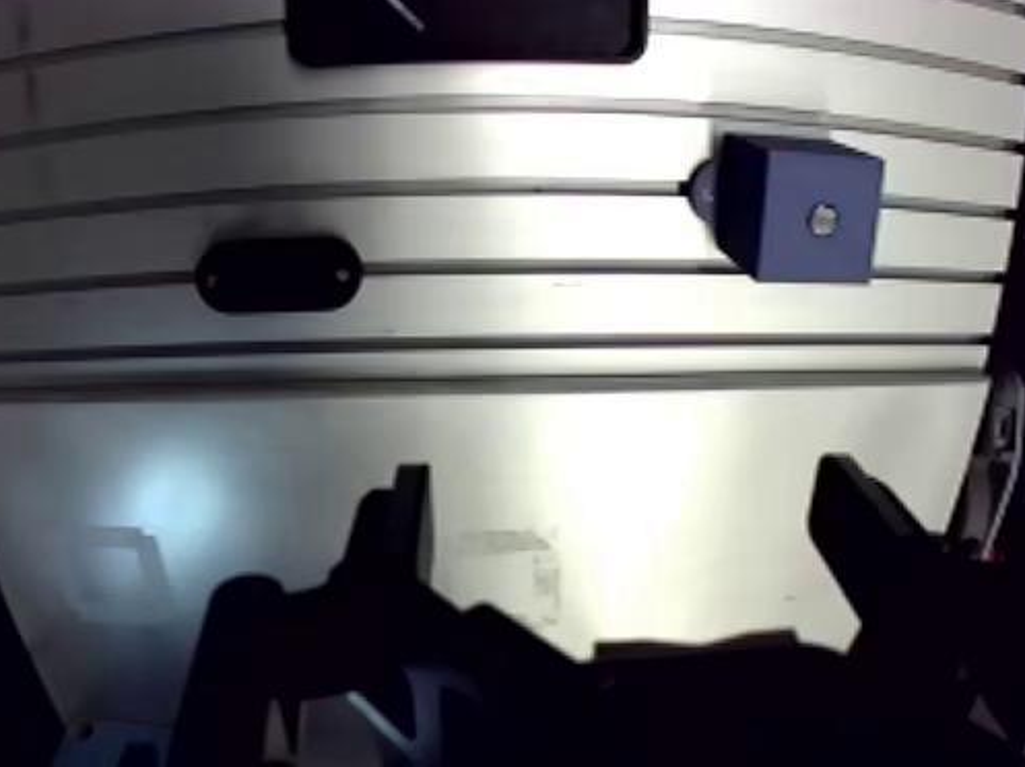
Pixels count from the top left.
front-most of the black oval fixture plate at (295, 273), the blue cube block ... The blue cube block.
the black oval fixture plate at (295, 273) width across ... 44 millimeters.
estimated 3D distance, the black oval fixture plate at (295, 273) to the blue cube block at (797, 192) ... 292 millimeters.
